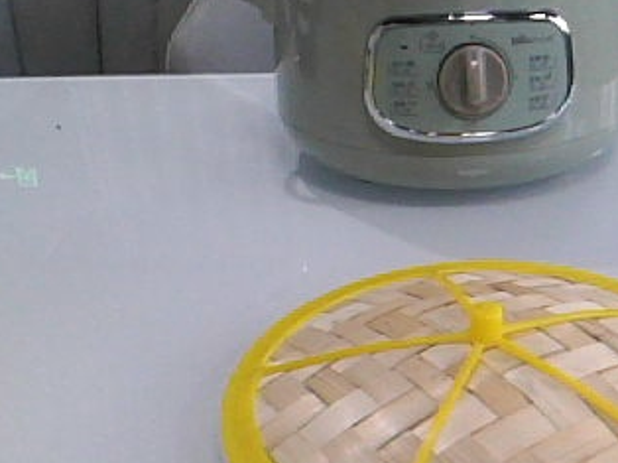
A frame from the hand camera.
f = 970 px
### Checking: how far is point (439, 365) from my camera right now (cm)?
38 cm

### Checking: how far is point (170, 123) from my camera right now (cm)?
78 cm

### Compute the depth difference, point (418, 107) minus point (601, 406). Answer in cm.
21 cm

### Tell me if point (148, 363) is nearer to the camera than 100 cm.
yep

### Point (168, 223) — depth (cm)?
61 cm

